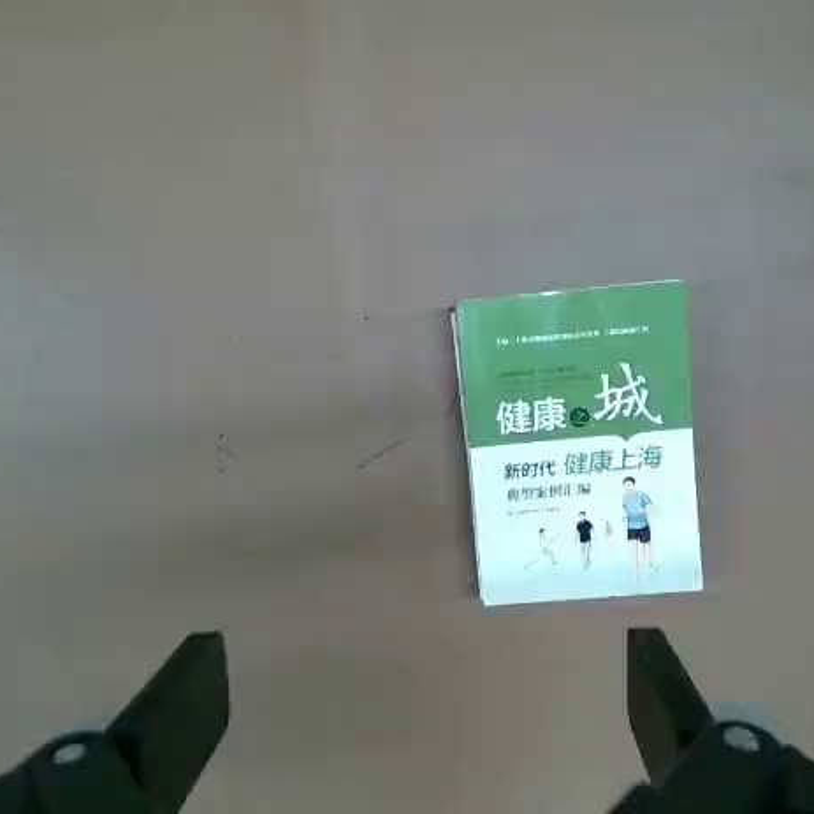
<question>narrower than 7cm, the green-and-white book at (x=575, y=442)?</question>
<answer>no</answer>
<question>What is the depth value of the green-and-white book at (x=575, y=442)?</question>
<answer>approximately 52.1cm</answer>
